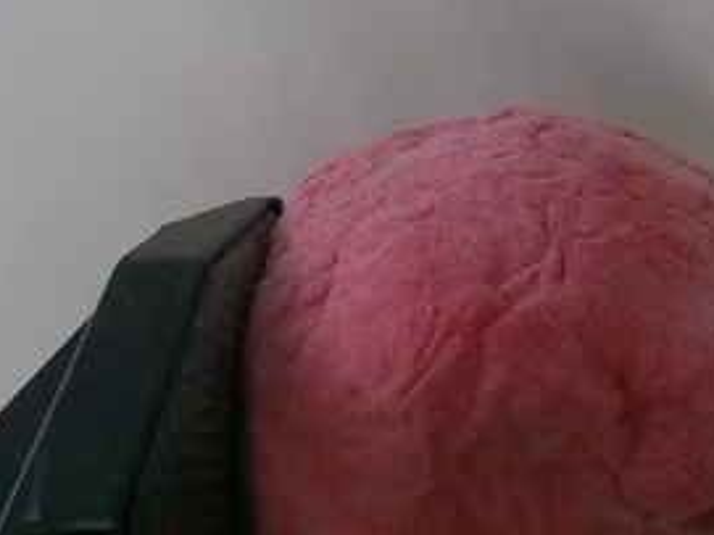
- 3D dist pixel (578, 359) to the peach at pixel (538, 436): 0.6cm
- estimated 3D distance, pixel (280, 85) to pixel (530, 185): 9.0cm
- pixel (628, 409) → pixel (206, 420) length: 2.9cm
- distance from camera to the peach at pixel (538, 436): 7.0cm
